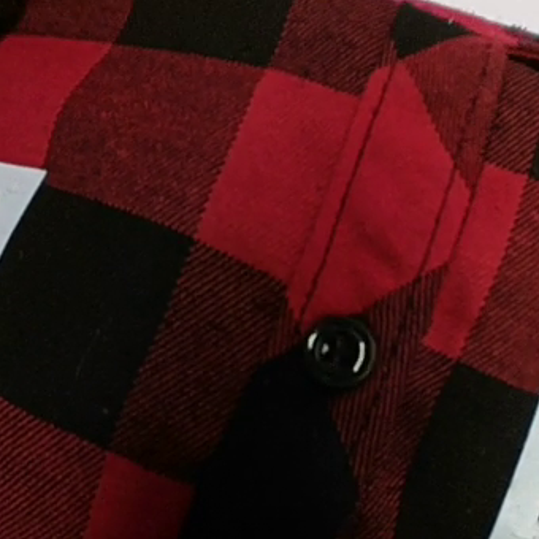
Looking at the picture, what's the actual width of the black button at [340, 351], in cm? 1.1 cm
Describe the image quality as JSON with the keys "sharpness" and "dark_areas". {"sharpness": "a little soft and grainy, but the weave pattern is visible", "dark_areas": "the dark shape at the bottom centre shows almost no detail"}
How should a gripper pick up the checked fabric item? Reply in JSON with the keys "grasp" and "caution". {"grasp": "pinch a fold or a loose edge of the fabric", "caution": "avoid pulling on the fastener sewn to it"}
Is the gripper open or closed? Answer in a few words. Can't tell from this view
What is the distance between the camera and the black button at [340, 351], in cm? 8.8 cm
